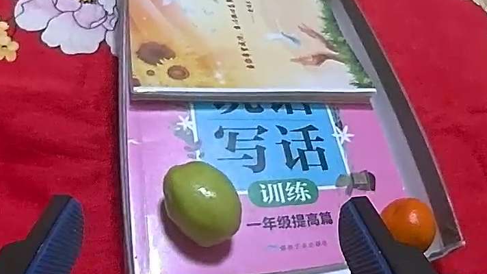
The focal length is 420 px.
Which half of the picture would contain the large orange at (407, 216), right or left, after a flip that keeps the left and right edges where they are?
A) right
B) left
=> A
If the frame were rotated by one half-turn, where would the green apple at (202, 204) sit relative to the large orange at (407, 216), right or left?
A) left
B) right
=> B
